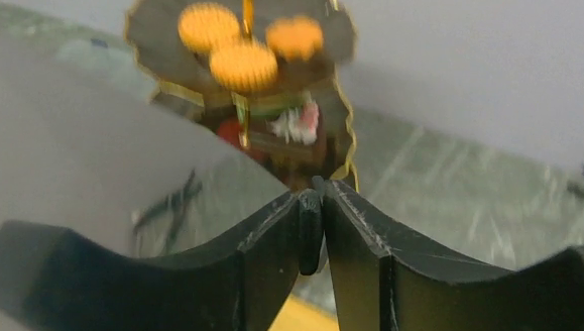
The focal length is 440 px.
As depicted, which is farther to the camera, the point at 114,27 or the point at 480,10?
the point at 114,27

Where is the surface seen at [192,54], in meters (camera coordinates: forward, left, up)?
(0.314, 0.074, 0.082)

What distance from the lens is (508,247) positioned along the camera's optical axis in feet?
1.68

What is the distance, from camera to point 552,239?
1.710 feet

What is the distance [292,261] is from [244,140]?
0.989 feet

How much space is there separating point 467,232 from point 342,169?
0.701 ft

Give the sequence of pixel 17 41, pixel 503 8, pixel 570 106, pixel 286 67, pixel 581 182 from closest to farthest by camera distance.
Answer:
1. pixel 286 67
2. pixel 503 8
3. pixel 570 106
4. pixel 581 182
5. pixel 17 41

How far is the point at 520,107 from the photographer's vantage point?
0.54 meters

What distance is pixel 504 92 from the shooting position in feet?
1.74

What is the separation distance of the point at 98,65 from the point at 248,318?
59.5 cm

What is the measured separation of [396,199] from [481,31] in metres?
0.21

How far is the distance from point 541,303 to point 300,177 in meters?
0.36

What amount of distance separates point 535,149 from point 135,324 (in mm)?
618

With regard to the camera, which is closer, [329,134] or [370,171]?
[329,134]

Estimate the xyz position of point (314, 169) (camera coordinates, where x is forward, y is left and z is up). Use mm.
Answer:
(396, -19, -3)

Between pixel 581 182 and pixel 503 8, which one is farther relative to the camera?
pixel 581 182

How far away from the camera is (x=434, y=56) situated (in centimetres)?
52.5

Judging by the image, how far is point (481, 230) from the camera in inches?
20.55

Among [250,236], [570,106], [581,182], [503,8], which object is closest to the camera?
[250,236]

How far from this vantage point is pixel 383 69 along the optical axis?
1.856ft

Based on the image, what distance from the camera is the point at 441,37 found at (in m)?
0.51

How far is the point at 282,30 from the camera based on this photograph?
0.33m

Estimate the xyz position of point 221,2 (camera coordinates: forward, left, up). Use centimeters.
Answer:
(35.0, 5.9, 13.5)
